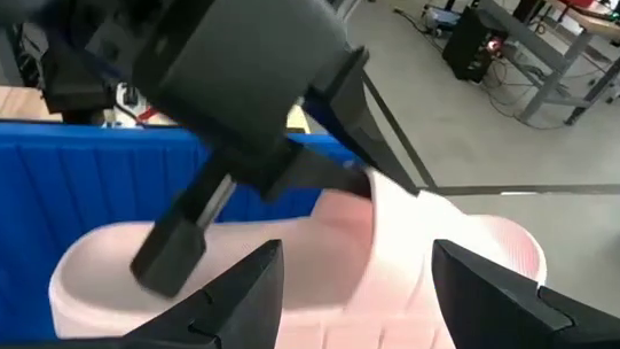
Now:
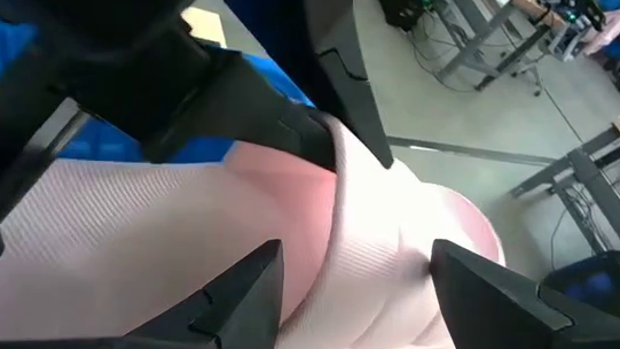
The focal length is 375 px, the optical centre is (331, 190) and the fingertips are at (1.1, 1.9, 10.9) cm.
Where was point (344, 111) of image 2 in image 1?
[374, 162]
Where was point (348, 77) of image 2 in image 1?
[371, 142]
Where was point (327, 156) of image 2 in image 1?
[366, 192]
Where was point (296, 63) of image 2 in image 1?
[342, 138]
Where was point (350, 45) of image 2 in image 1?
[368, 123]
